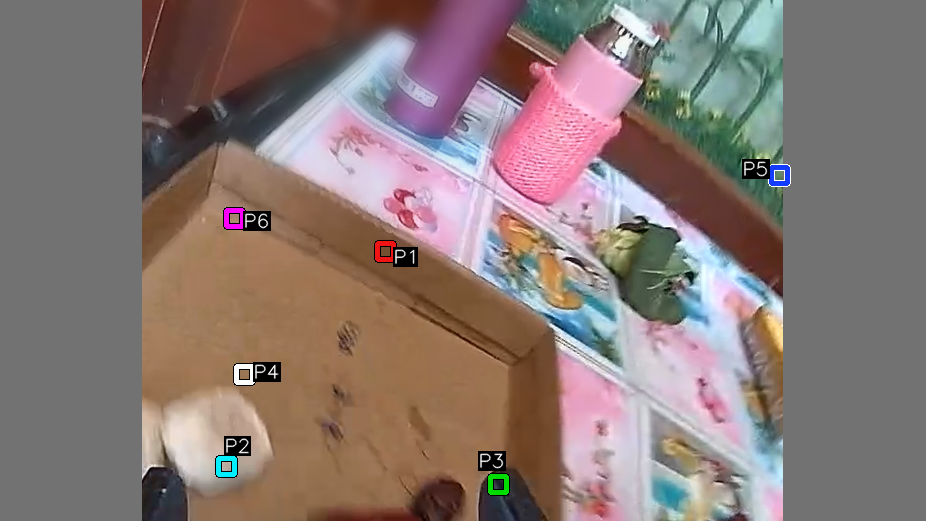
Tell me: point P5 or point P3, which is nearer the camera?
Weighing point P5 against point P3 for camera distance, the nearer is point P3.

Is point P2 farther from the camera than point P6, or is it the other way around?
Comparing point P2 with point P6, the object at greater depth is point P6.

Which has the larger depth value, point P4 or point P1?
Of point P4 and point P1, the one with the larger depth is point P1.

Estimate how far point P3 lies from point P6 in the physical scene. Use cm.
Point P6 and point P3 sit about 24.3 centimeters from each other.

